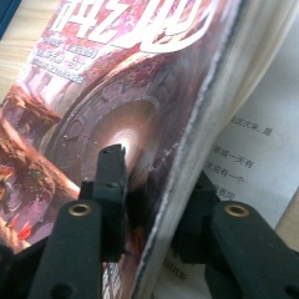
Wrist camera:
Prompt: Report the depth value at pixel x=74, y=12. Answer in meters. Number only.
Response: 0.184

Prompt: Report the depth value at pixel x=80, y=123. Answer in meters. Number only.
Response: 0.147

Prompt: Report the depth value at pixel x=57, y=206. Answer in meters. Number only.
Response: 0.125

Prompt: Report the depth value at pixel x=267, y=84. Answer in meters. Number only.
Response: 0.118

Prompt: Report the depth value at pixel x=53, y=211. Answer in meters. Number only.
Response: 0.125

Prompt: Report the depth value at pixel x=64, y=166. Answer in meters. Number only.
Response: 0.142

